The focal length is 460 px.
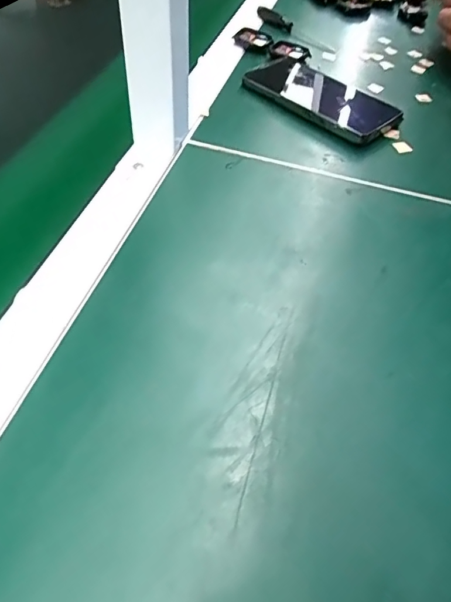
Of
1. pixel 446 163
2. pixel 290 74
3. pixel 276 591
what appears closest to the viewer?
pixel 276 591

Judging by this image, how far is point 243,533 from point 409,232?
0.865 ft

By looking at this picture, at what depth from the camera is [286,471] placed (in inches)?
9.86

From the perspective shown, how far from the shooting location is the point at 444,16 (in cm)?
54.8

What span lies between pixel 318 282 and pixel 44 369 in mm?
195

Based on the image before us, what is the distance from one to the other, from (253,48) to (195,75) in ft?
0.284

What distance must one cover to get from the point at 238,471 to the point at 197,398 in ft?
0.161

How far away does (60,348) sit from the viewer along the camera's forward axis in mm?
294

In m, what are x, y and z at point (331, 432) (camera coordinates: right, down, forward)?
(0.062, 0.078, 0.273)

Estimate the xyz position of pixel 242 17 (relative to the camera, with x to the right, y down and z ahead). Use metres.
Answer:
(0.023, -0.384, 0.629)

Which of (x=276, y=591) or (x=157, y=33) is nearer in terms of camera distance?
(x=276, y=591)

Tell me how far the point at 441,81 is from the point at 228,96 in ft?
0.870

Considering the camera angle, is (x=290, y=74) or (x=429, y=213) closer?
(x=429, y=213)

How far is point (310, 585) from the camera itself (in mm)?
218

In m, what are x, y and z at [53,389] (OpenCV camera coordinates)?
(-0.103, 0.052, 0.276)

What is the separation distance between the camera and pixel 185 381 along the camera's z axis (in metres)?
0.281

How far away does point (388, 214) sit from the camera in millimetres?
385

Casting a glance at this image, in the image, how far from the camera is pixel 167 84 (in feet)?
1.221

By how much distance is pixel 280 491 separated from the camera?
24.2cm

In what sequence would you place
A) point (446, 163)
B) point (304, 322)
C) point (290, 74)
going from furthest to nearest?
point (290, 74)
point (446, 163)
point (304, 322)

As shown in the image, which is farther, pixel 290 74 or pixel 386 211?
pixel 290 74

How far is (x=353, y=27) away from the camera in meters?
0.664

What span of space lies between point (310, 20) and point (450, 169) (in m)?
0.382
